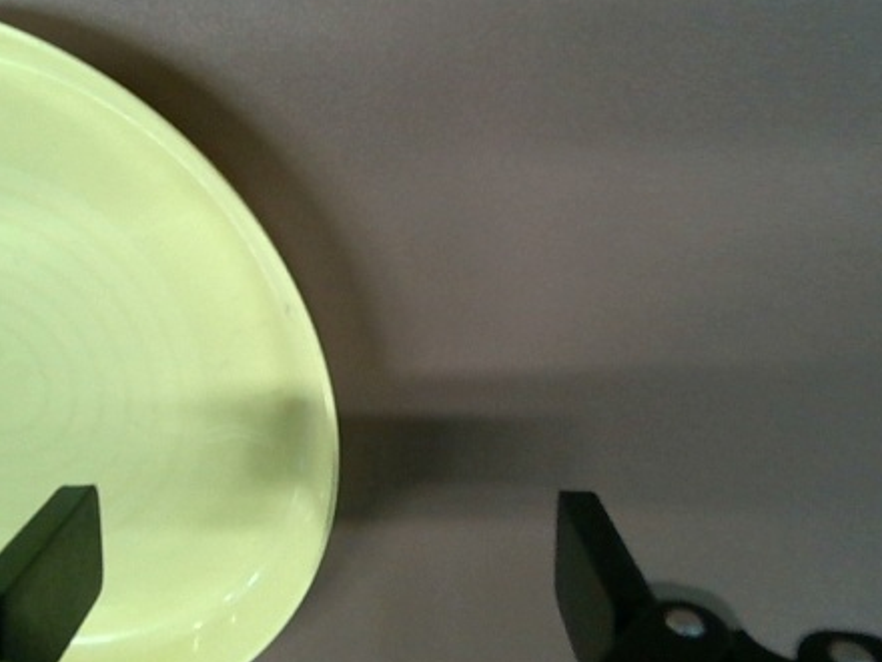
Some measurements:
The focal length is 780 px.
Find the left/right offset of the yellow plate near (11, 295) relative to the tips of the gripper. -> It's 76 mm to the left.
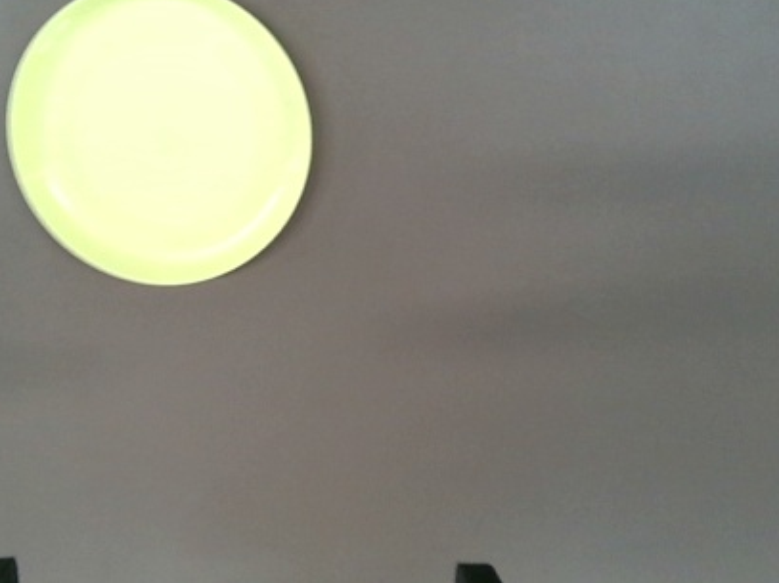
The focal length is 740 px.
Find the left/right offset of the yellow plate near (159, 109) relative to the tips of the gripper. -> It's 70 mm to the left.
